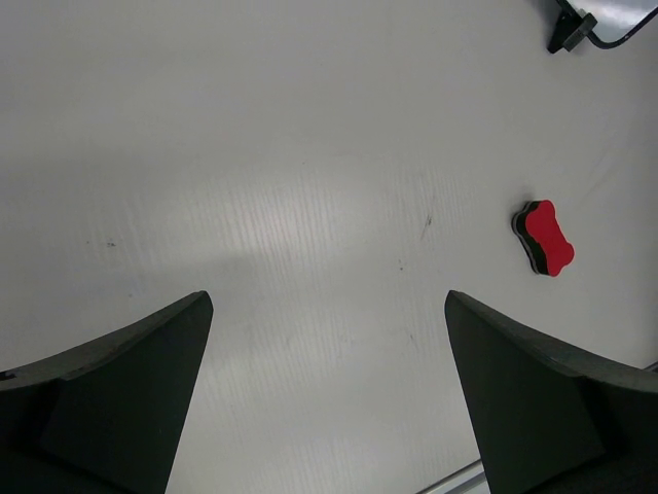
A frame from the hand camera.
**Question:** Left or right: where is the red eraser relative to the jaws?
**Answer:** Right.

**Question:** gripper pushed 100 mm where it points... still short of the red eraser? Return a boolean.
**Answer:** True

